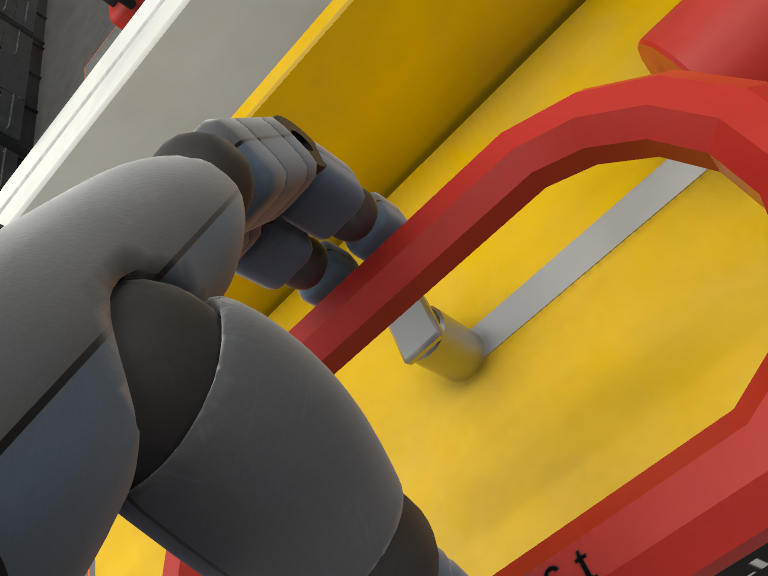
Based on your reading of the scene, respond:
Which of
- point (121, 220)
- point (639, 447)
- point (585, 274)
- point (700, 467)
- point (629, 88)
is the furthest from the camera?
point (585, 274)

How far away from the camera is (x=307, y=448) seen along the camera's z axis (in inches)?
2.96

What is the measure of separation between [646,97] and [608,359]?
13.3 cm

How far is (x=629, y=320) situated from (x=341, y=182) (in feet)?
0.46

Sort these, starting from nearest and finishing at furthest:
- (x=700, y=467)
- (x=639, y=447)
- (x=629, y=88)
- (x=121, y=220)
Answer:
(x=121, y=220) → (x=700, y=467) → (x=629, y=88) → (x=639, y=447)

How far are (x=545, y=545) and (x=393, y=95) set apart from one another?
0.881 ft

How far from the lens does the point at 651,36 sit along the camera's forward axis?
0.23 meters

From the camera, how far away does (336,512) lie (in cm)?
7.7

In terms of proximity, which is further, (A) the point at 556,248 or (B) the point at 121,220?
(A) the point at 556,248

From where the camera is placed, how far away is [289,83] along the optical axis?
32.3 cm

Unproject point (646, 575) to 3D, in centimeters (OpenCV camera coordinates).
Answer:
(4.0, 4.4, 10.4)

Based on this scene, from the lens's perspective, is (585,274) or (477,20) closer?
(585,274)

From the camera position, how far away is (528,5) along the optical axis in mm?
335

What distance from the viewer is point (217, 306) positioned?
80 millimetres

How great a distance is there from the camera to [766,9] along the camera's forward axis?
8.11 inches

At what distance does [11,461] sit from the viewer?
5.2 centimetres

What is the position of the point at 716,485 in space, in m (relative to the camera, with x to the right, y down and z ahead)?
(0.049, 0.029, 0.101)

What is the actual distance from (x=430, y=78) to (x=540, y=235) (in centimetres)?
10.7

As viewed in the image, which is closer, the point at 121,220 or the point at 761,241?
the point at 121,220

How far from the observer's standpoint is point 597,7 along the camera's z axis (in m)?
0.33

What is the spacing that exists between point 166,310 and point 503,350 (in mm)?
224

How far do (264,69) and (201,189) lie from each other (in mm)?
491

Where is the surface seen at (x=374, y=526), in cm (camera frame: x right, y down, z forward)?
(-0.1, 2.8, 8.1)
